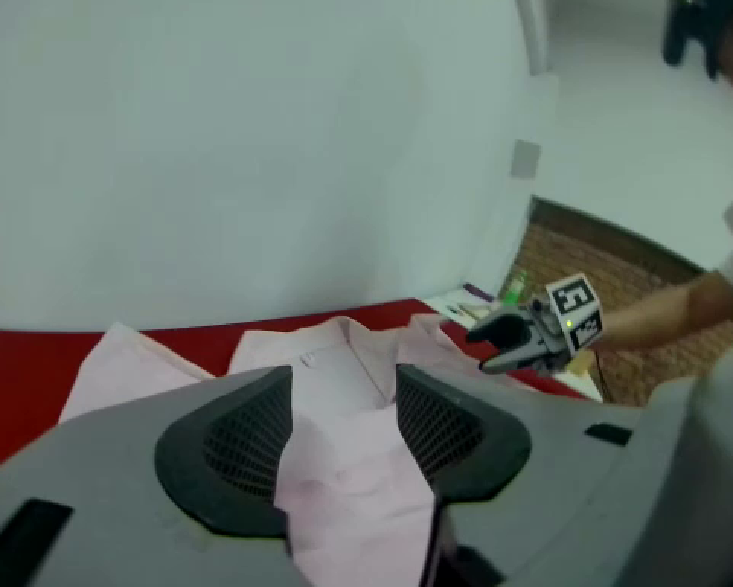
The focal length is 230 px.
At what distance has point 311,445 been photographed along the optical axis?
18.2 cm

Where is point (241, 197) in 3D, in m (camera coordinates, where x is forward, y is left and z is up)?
(0.220, 0.140, 0.105)

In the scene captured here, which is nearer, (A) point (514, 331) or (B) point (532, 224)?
(A) point (514, 331)

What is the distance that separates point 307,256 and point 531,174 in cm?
138.8

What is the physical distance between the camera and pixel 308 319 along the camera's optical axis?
390 mm

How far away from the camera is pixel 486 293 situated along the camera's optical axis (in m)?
1.261

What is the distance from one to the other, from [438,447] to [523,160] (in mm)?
1481

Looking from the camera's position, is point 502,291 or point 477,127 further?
point 502,291

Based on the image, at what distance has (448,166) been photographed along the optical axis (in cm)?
53.6

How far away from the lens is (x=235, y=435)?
62 millimetres

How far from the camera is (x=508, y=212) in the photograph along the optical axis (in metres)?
1.168

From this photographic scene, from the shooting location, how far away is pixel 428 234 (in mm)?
618

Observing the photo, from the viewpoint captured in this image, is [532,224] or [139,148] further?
[532,224]

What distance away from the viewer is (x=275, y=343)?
27.8cm

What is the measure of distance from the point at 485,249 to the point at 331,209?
117.8 centimetres

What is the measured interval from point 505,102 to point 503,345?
967 millimetres

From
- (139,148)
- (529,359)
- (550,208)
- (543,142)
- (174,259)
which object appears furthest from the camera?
(550,208)

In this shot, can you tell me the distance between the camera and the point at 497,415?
0.056 m

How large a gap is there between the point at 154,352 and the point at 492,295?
4.666 feet

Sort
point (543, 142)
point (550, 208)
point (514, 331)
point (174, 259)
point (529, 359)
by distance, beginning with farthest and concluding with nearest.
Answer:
point (550, 208) → point (543, 142) → point (514, 331) → point (529, 359) → point (174, 259)

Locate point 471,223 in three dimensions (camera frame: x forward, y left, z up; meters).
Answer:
(0.891, -0.440, 0.278)

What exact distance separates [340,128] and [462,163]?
483 mm

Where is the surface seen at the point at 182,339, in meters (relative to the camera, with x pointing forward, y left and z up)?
(0.224, 0.214, -0.062)
